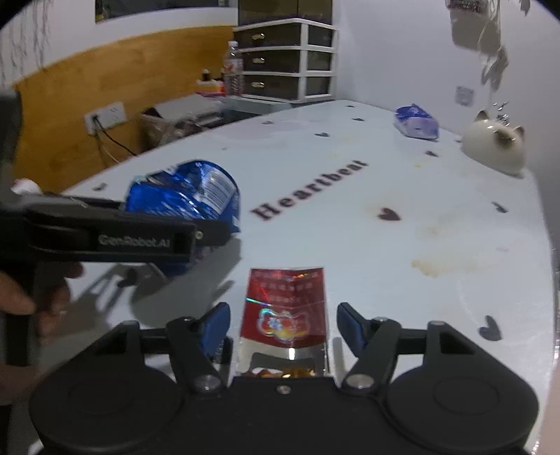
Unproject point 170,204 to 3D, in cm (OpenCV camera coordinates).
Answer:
(-8.2, -2.8, 17.1)

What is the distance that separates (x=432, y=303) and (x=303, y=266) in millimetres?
121

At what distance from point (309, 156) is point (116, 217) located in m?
0.366

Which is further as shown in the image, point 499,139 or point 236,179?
point 499,139

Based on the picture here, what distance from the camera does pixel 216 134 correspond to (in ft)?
1.706

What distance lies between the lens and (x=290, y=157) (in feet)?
1.357

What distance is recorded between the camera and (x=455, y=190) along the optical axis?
1.133 feet

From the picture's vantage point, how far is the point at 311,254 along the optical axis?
0.793ft

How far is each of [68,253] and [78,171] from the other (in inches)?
41.89

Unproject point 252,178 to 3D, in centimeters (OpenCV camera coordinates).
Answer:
(-4.7, -9.1, 35.6)

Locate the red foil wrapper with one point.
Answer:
(285, 308)

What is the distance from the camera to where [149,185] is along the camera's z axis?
6.78 inches

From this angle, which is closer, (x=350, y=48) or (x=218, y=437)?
(x=218, y=437)

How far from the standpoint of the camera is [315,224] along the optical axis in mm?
277

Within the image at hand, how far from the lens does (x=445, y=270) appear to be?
22.4 cm

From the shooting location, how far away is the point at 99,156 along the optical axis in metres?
0.819

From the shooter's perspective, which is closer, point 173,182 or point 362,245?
point 173,182

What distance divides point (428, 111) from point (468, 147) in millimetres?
263
